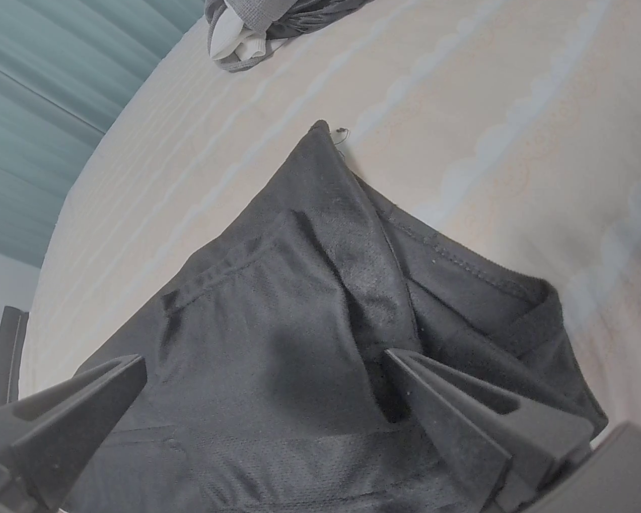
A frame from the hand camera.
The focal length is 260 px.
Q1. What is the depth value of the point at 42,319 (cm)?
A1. That's 51.1 centimeters.

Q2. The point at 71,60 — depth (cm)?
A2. That's 72.1 centimeters.

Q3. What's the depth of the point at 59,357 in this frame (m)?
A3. About 0.341 meters.

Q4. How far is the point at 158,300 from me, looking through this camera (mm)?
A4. Roughly 205 millimeters from the viewpoint.

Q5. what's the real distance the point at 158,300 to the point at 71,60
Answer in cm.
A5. They're about 163.1 centimeters apart.

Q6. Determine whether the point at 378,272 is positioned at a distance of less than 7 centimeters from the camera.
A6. no

